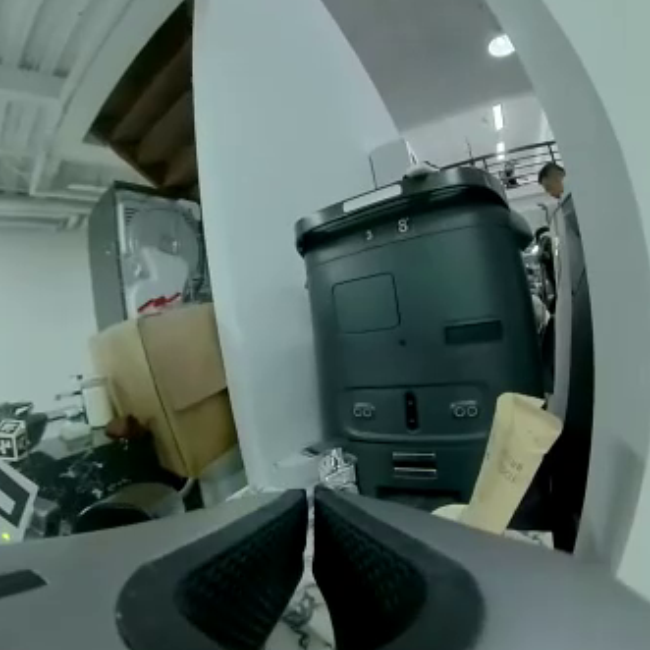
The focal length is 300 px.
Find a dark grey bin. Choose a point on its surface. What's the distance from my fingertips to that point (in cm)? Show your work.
Where the fingertips would meet: pixel (294, 479), depth ≈ 10.7 cm
Dark grey bin: pixel (419, 325), depth ≈ 59.3 cm
Forward = object depth - fingertip depth = 59.3 - 10.7 = 48.6 cm
Right of the fingertips ≈ 22.6 cm
Down from the fingertips ≈ -8.4 cm
Total distance = √(forward² + right² + down²) = √(48.6² + 22.6² + (-8.4)²) = 54.3 cm
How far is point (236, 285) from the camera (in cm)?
78.3
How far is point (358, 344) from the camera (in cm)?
67.3
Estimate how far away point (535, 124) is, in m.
3.953
